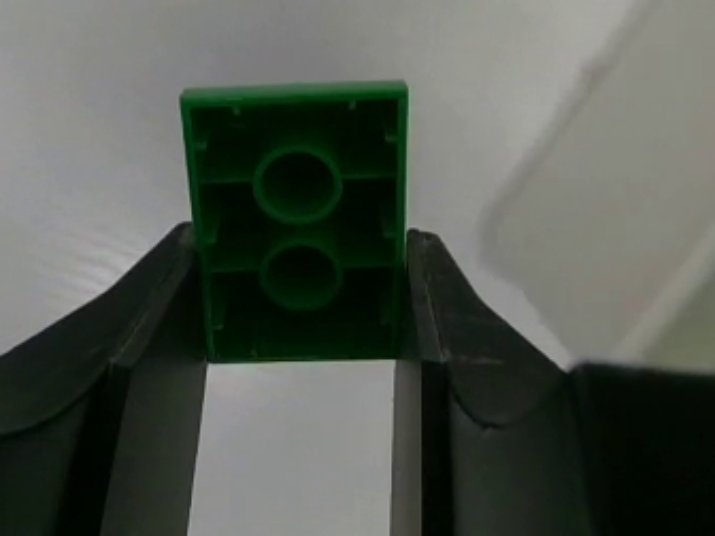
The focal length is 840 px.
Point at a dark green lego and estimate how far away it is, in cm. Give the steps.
Location: (292, 164)
Edges: (194, 224), (403, 220)
Size in the image = sqrt((403 - 194)^2 + (224 - 220)^2) = 209 px
Actual size ≈ 3.3 cm
Distance from the camera = focal length * actual size / size in the image = 840 * 3.3 / 209 = 13.3 cm
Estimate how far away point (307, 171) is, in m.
0.135
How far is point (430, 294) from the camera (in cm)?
10.9
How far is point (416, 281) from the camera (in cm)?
11.6
